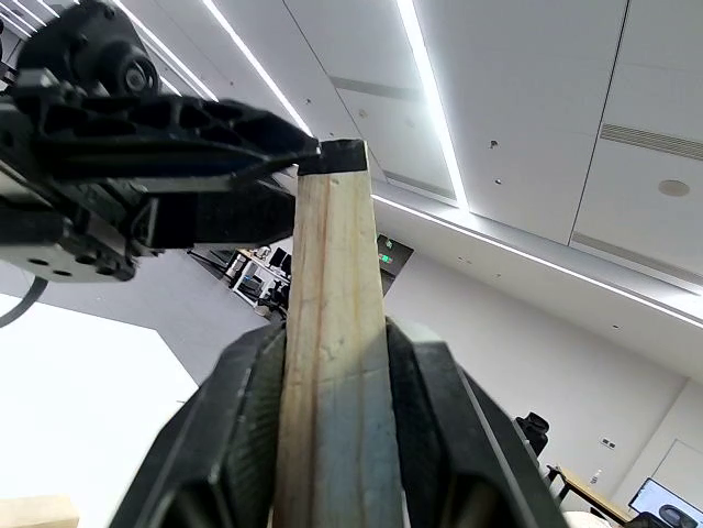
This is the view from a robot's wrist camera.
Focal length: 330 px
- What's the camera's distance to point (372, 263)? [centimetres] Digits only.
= 10
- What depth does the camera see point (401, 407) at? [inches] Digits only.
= 3
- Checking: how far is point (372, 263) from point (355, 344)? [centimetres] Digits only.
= 3
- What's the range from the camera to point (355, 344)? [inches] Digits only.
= 3
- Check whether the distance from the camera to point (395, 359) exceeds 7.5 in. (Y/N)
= N.
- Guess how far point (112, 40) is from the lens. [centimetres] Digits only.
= 15
